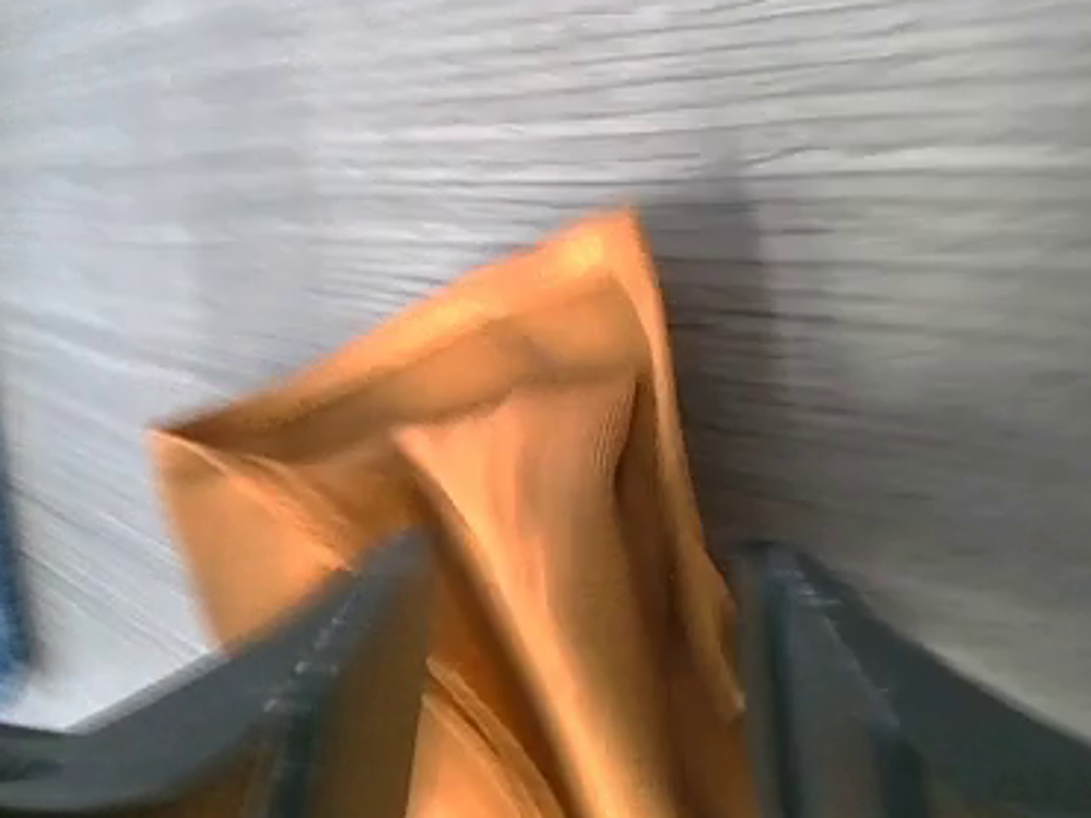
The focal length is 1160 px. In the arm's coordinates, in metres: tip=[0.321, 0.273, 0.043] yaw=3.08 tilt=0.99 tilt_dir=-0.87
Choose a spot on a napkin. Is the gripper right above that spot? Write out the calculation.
Napkin: pixel (548, 489)
Spot straight below the gripper: (682, 538)
Error right in the image ≈ -0.015 m
Error up in the image ≈ 0.006 m
Image right, in the arm's axes = (cos(yaw), sin(yaw)) = (cos(3.08), sin(3.08)) = (-0.998, 0.062)
Image up, in the arm's axes = (-sin(yaw), cos(yaw)) = (-0.062, -0.998)
Move = error right × image right + error up × image up = -0.015 × (-0.998, 0.062) + 0.006 × (-0.062, -0.998) = (0.015, -0.007) m
Target = tip + move = (0.321, 0.273) + (0.015, -0.007) = (0.336, 0.266) m
Length of the move = √(0.015² + (-0.007)²) = 0.017 m
Lined up (within 0.02 m)? 0.017 < 0.02, so yes
